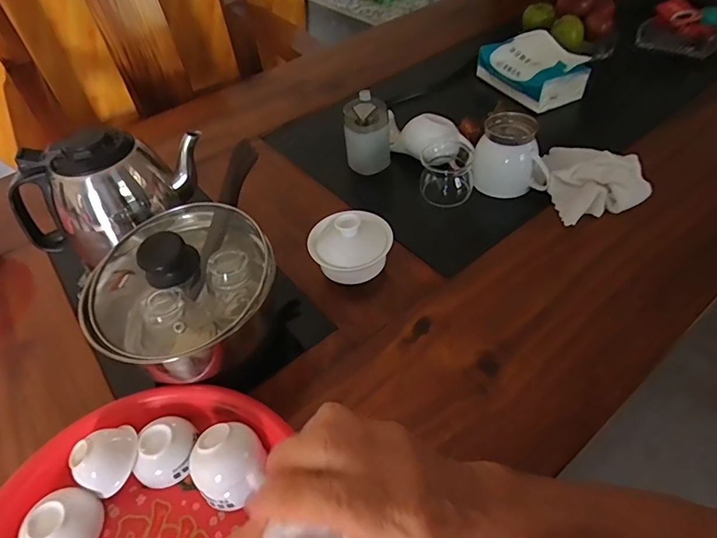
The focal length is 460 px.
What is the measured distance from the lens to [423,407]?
1.265 ft

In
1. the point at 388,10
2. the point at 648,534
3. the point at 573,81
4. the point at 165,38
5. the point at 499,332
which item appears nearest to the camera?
the point at 648,534

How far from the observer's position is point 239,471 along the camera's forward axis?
0.341 metres

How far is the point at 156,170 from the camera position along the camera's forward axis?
48.2cm

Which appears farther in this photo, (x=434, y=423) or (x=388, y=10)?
(x=388, y=10)

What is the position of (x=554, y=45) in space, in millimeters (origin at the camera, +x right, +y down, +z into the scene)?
(301, -342, 705)

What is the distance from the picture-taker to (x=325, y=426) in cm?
22.5

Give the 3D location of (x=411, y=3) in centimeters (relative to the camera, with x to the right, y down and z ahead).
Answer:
(16.3, -81.9, 142.3)

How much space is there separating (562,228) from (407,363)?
24.2 centimetres

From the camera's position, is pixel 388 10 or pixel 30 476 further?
pixel 388 10

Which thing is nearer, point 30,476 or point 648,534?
point 648,534

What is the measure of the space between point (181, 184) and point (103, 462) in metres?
0.277

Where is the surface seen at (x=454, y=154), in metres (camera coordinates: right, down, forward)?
(0.117, -0.140, 0.563)

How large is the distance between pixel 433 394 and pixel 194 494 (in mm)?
206

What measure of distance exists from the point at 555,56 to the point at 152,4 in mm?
1071

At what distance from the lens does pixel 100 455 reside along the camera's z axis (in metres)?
0.345

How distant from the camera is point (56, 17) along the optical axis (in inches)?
50.20

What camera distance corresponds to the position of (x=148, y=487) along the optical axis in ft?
1.182

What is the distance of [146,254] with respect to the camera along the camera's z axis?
358 mm

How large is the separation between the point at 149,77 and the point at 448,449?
133.8cm

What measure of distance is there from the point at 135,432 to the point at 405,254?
12.12 inches

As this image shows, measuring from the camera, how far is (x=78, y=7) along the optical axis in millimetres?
1275

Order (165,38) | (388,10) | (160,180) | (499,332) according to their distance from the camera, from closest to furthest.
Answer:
(499,332) < (160,180) < (165,38) < (388,10)
